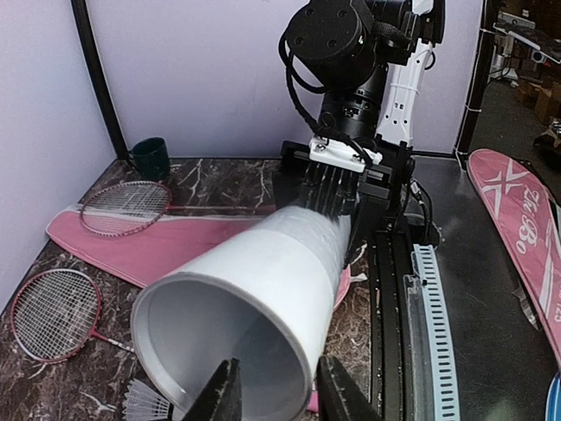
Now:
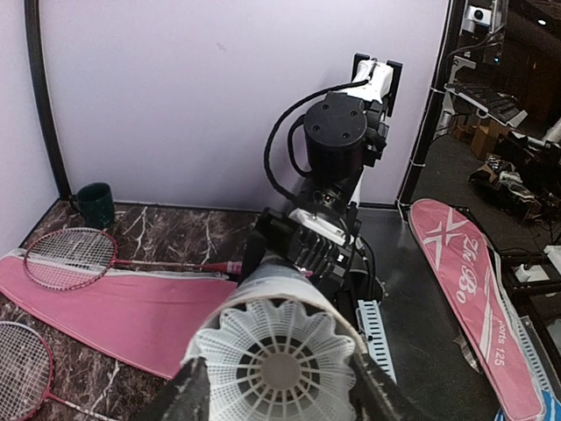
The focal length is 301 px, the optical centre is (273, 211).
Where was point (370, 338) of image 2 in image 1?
[424, 282]
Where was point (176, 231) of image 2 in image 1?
[230, 179]
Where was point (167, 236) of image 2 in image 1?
[222, 184]
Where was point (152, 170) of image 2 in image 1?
[207, 124]
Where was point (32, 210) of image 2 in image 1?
[90, 169]
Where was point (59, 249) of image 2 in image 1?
[114, 201]
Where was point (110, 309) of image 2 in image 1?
[161, 251]
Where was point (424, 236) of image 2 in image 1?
[483, 184]
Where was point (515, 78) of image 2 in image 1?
out of view
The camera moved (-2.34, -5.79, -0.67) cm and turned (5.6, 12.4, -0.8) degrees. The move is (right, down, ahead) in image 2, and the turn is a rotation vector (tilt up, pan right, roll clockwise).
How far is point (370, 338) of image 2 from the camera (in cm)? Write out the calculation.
In image 1: (424, 282)
Lens distortion: too large to triangulate
Estimated depth ≈ 47.9 cm
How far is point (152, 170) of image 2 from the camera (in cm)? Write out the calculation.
In image 1: (207, 124)
Lens distortion: too large to triangulate
Estimated depth ≈ 77.1 cm
